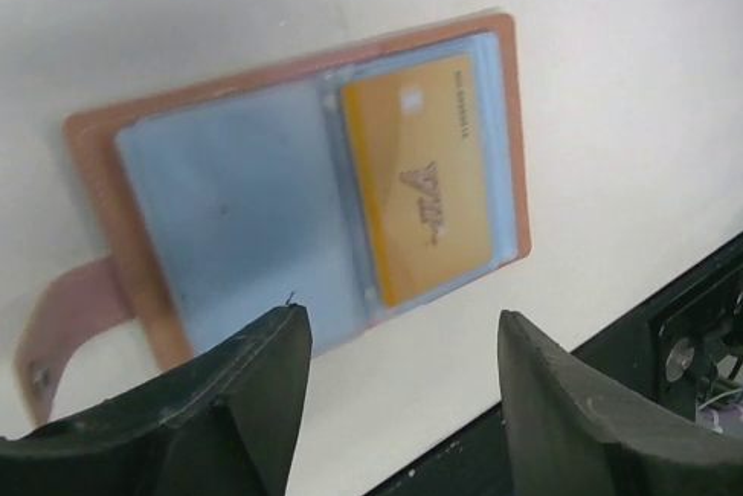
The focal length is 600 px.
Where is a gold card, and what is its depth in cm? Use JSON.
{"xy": [411, 119], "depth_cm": 21.0}
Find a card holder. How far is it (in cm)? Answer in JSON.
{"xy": [347, 183], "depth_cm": 20.3}
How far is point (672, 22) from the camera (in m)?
0.287
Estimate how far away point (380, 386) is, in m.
0.248
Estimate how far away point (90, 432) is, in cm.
7.0
